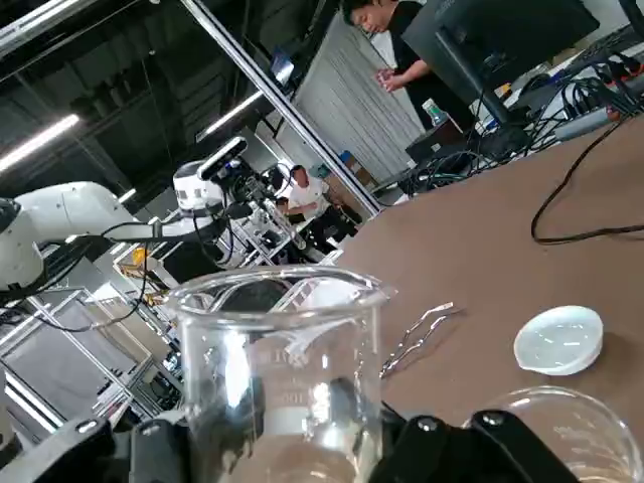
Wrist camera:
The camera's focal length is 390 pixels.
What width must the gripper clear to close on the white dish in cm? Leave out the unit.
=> 6.3
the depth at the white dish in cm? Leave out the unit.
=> 29.6
